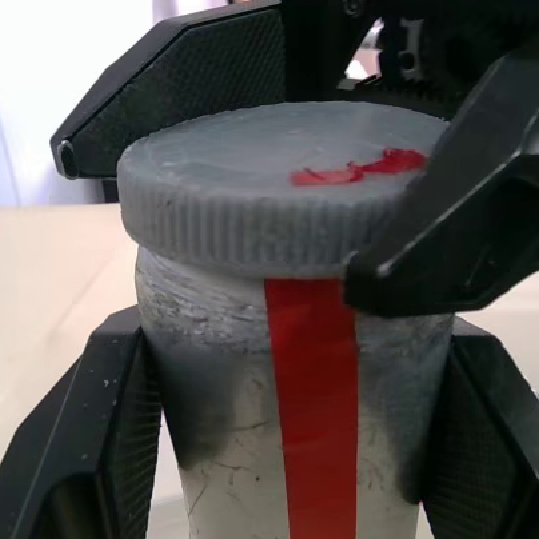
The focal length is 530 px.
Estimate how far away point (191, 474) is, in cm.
8.1
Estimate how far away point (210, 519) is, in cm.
8.1
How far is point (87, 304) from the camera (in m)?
0.47
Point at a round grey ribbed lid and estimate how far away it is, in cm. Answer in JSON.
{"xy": [211, 192], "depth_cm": 5.8}
